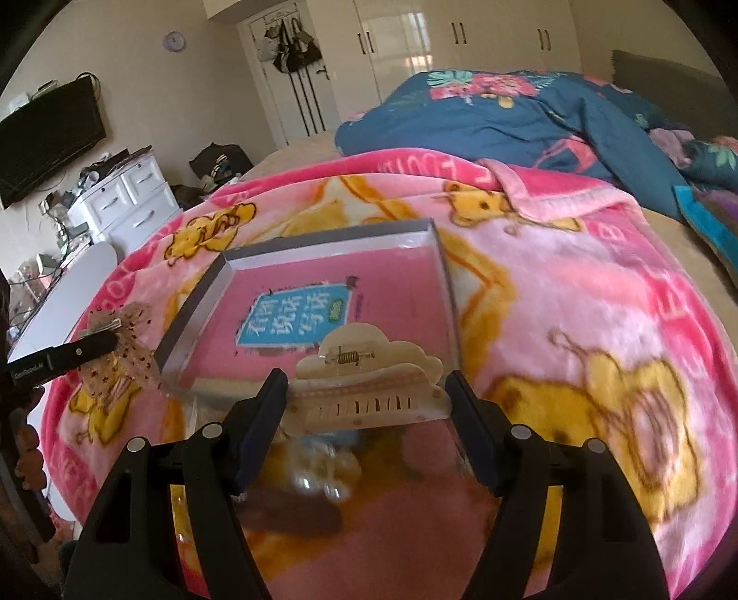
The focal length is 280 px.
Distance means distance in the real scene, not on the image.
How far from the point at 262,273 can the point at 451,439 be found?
12.67 inches

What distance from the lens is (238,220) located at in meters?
0.54

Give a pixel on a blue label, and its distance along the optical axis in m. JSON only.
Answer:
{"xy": [300, 314], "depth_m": 0.294}

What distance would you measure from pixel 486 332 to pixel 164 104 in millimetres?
2471

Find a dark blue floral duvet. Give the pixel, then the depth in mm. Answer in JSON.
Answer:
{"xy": [507, 115], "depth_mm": 379}

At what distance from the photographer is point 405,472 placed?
0.542ft

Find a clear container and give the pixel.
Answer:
(322, 466)

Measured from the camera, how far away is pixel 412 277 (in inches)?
12.10

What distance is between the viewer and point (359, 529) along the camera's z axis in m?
0.14

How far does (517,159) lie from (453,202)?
19.6 cm

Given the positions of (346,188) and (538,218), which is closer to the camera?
(538,218)

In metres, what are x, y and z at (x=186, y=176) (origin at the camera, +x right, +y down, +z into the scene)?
(-1.394, -0.984, 1.694)

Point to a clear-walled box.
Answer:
(295, 251)

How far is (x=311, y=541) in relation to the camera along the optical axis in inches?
5.22

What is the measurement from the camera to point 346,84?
1935mm

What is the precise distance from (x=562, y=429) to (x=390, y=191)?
0.42 meters

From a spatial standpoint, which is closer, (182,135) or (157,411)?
(157,411)

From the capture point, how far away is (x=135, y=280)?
434 millimetres

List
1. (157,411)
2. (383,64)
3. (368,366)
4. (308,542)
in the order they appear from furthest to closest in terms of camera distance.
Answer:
(383,64)
(157,411)
(308,542)
(368,366)

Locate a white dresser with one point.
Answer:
[129,203]

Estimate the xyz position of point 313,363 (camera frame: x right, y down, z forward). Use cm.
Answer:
(-2.1, 2.4, 11.1)

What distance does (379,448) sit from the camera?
0.18 m
